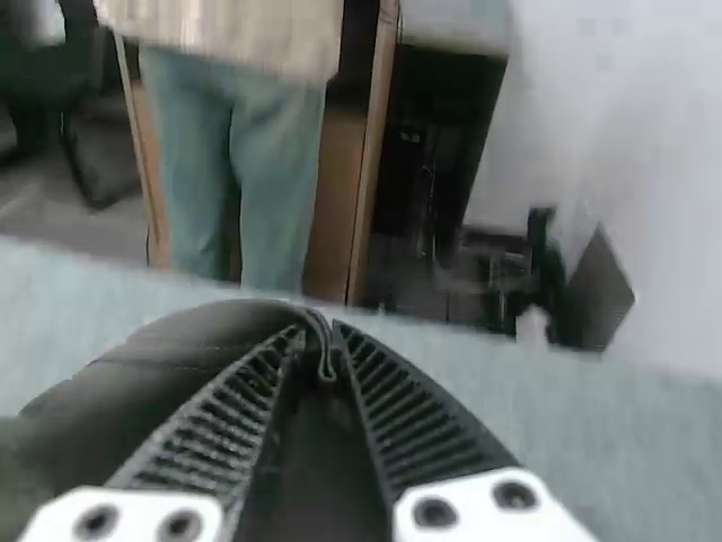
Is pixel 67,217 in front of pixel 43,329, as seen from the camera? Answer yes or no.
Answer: No
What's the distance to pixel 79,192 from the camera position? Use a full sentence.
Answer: Pixel 79,192 appears at a camera distance of 174 cm.
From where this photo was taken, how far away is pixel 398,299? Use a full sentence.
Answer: From the viewpoint of this photo, pixel 398,299 is 148 cm away.
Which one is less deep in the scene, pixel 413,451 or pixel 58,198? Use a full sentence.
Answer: Of pixel 413,451 and pixel 58,198, the shallower in depth is pixel 413,451.
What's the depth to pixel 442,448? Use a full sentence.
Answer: Judging by eye, pixel 442,448 is 9 cm from the camera.
